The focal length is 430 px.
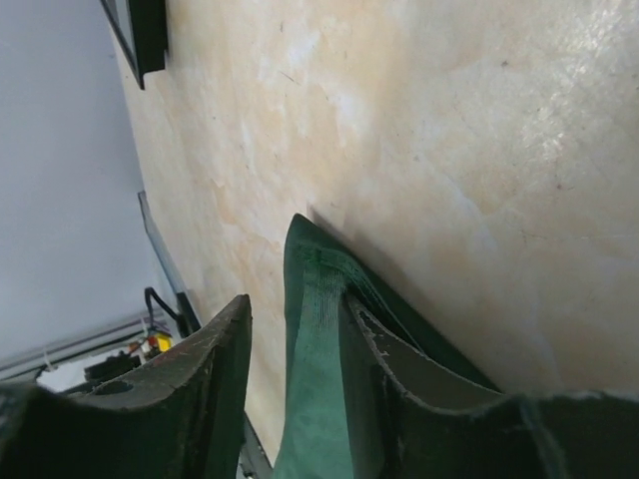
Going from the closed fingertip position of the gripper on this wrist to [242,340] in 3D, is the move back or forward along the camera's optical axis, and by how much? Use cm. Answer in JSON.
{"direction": "back", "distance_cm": 3.1}

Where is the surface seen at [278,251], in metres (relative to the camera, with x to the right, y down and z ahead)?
(-0.021, 0.006, 0.212)

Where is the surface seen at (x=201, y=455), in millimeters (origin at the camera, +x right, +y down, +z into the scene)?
(-20, 37, 73)

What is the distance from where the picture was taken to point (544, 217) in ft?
0.270

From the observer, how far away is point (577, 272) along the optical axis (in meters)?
0.080

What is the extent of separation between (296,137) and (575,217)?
10.5cm

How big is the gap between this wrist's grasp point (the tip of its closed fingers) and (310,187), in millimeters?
43

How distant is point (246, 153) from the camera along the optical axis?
0.210 metres

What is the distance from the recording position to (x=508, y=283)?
0.094 metres

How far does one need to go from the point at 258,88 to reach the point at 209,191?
5.16 inches

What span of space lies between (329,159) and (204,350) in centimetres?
7.7

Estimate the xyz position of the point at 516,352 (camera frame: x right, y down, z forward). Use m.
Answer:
(0.044, 0.026, 0.098)

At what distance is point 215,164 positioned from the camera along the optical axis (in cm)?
26.1

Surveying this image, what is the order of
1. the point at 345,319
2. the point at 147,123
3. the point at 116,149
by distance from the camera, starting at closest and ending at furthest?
1. the point at 345,319
2. the point at 147,123
3. the point at 116,149

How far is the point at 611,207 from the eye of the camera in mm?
71

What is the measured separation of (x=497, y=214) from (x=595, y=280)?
0.073 ft

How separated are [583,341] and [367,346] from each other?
0.042 meters

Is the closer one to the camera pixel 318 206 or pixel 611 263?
pixel 611 263

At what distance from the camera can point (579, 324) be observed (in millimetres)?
82

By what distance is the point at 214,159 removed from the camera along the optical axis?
26.1cm

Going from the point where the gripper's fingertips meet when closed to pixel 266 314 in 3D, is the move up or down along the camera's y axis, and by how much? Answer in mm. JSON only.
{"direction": "down", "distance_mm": 25}

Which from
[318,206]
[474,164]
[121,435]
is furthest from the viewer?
[318,206]

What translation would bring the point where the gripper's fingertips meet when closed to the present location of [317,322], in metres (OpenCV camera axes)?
(0.007, 0.011, 0.019)

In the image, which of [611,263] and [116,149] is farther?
[116,149]

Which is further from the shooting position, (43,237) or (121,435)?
(43,237)

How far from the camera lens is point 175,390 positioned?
0.068 metres

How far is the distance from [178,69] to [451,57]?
0.228 metres
